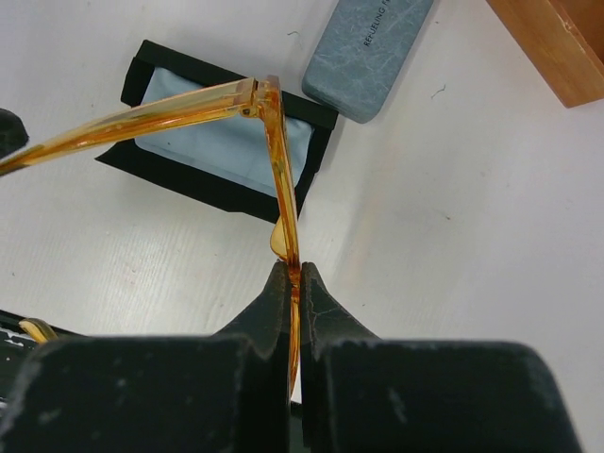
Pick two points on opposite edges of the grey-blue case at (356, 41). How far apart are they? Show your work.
Physical size ~ 6.4 cm
Edges: (327, 27), (401, 64)
Apparent size = sqrt((401 - 327)**2 + (64 - 27)**2) = 83 px
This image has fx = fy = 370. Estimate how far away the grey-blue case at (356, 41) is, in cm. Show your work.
Distance = focal length * physical size / apparent size = 370 * 6.4 / 83 = 28.5 cm
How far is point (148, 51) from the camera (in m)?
0.276
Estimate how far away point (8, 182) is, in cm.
30.4
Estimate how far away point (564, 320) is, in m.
0.349
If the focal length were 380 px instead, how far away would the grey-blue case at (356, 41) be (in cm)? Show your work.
Distance = focal length * physical size / apparent size = 380 * 6.4 / 83 = 29.3 cm
